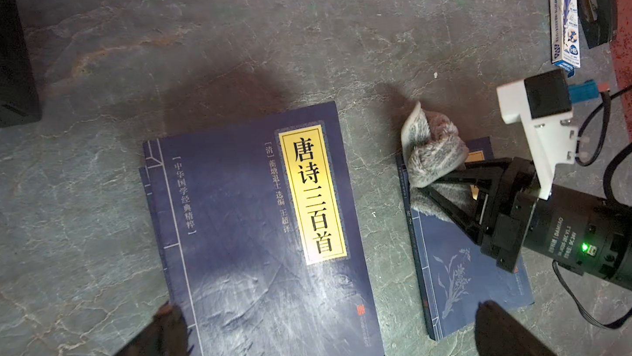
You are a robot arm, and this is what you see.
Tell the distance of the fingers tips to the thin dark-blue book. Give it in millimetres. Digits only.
292
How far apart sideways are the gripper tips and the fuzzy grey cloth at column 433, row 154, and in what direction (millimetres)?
right 96
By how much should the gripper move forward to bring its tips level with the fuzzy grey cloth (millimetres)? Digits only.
184
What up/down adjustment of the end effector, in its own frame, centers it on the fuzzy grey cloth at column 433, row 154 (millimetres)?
down 40
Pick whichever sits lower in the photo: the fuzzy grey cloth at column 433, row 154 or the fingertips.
the fingertips
